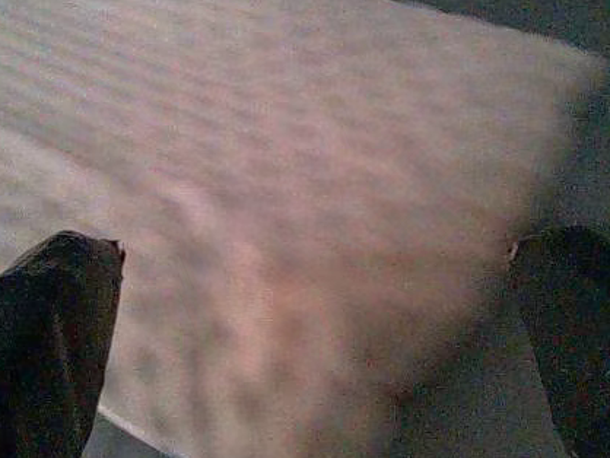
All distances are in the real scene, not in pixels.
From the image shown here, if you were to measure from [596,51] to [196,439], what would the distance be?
1.025ft

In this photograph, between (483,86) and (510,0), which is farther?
(510,0)

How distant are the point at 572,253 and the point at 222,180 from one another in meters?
0.170

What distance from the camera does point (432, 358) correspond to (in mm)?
207

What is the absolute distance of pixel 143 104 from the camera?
0.901 feet

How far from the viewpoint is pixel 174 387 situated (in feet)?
0.633

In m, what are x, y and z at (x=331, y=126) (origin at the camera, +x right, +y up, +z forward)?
(0.012, 0.046, 0.264)

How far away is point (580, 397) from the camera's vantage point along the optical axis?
0.277ft

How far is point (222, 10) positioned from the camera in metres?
0.317

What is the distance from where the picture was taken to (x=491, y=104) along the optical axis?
0.289 m

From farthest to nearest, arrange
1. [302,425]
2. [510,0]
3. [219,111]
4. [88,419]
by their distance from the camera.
[510,0] → [219,111] → [302,425] → [88,419]

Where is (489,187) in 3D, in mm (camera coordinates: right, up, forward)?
(80, 18, 258)

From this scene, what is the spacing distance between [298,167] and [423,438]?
0.115m

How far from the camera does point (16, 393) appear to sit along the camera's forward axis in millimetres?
61

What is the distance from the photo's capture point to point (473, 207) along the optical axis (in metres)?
0.250

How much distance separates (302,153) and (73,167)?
0.329 ft

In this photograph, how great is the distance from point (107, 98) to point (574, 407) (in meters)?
0.252

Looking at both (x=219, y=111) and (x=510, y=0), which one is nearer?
(x=219, y=111)

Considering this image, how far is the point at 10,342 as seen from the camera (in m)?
0.063

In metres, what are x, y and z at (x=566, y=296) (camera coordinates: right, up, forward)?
(0.037, -0.010, 0.086)

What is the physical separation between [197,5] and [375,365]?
22.5cm

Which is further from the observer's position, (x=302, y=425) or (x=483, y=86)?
(x=483, y=86)

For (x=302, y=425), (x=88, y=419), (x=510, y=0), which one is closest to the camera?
(x=88, y=419)
